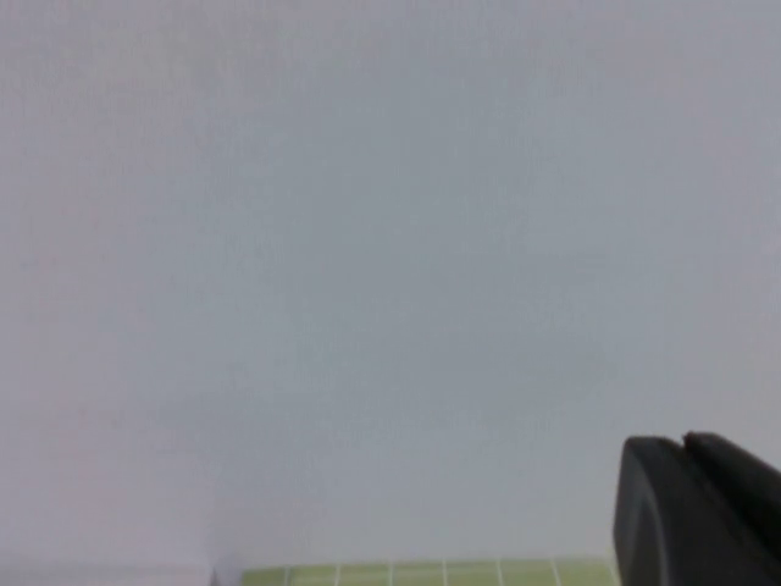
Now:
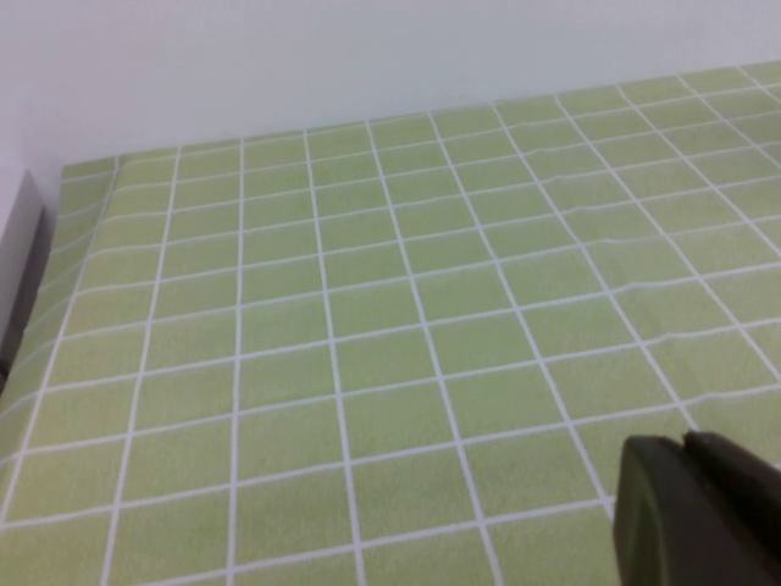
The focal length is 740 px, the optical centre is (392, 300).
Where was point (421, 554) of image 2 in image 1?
out of view
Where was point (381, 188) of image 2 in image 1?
out of view
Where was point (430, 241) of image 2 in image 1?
out of view
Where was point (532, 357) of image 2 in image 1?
out of view
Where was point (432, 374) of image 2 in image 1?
out of view
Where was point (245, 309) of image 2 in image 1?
out of view
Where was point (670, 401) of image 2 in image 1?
out of view
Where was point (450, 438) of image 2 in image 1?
out of view
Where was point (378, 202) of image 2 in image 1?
out of view
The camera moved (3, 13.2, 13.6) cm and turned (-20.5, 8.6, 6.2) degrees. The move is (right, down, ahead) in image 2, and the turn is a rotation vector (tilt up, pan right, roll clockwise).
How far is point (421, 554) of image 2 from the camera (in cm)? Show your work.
In image 1: out of view, so can't triangulate
Depth by eye ≈ 30.4 cm
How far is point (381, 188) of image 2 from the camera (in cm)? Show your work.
In image 1: out of view, so can't triangulate
Depth by eye ≈ 54.9 cm
